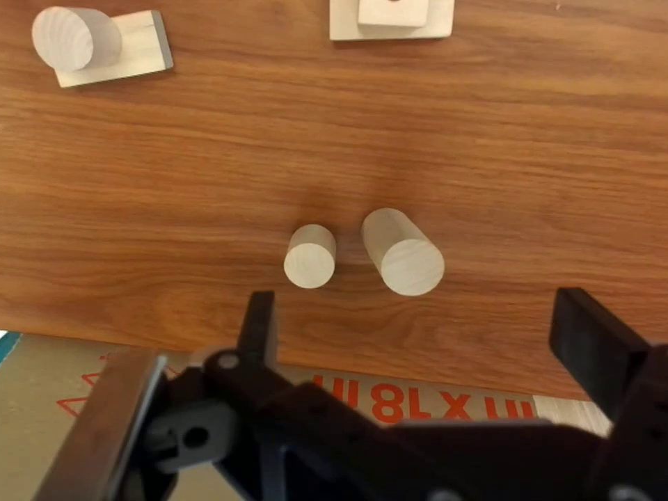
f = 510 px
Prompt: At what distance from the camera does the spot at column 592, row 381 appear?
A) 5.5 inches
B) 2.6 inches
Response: A) 5.5 inches

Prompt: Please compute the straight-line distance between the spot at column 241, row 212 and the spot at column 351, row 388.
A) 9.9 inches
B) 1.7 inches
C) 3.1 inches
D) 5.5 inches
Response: D) 5.5 inches

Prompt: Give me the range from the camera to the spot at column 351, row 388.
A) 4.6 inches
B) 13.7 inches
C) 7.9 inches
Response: B) 13.7 inches

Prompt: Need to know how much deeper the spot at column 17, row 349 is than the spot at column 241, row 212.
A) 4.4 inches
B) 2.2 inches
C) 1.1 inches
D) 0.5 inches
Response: B) 2.2 inches

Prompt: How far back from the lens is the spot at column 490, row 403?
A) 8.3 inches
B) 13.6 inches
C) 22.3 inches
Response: B) 13.6 inches

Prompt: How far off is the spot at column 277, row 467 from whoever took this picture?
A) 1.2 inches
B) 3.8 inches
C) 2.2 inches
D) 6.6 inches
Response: B) 3.8 inches

